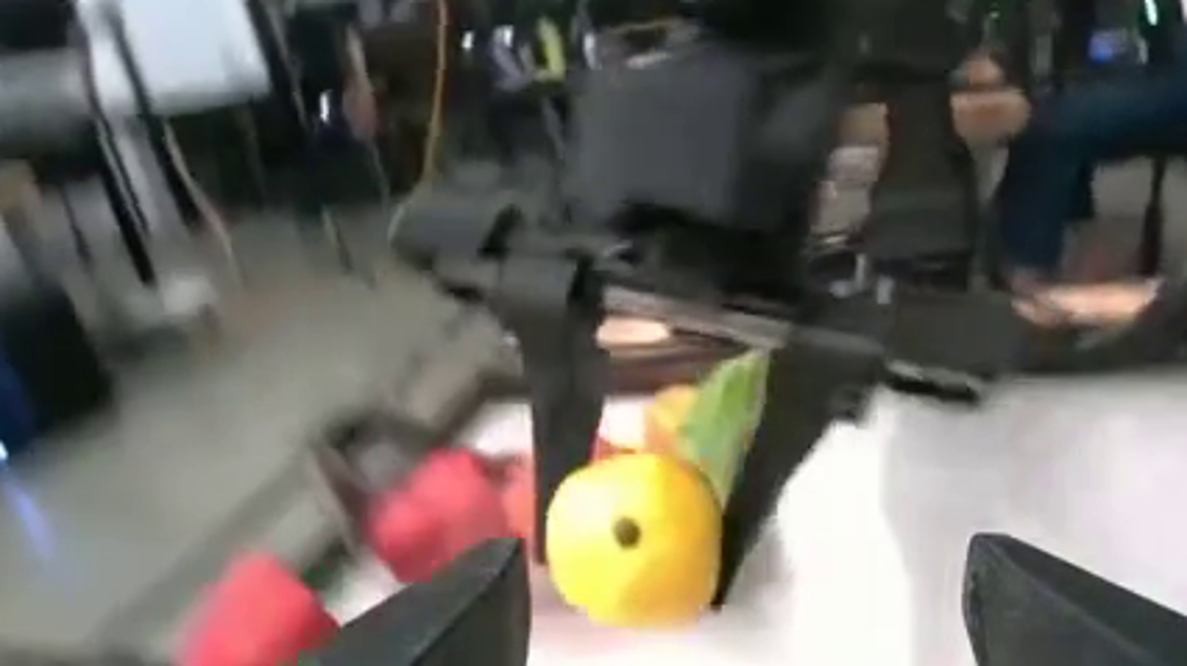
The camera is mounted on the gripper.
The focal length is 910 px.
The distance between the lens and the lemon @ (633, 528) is 0.24 metres.
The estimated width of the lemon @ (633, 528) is 0.05 metres.
